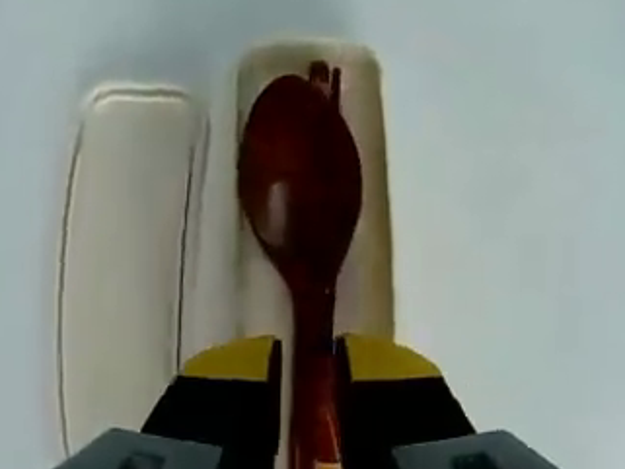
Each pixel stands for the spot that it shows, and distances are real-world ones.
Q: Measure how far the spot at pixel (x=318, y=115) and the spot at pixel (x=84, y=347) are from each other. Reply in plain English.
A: The distance separating the spot at pixel (x=318, y=115) and the spot at pixel (x=84, y=347) is roughly 12.5 cm.
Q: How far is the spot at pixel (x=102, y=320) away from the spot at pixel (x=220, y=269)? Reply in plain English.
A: Going straight from the spot at pixel (x=102, y=320) to the spot at pixel (x=220, y=269) covers 5.2 cm.
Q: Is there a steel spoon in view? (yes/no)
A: No
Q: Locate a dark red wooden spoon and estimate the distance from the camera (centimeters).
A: (x=300, y=197), 12.2 cm
